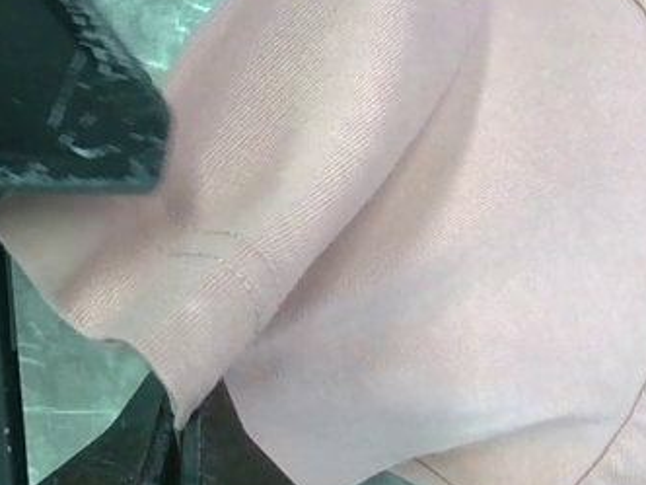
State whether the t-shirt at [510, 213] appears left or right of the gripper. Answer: right
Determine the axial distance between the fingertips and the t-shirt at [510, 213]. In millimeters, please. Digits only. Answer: 58
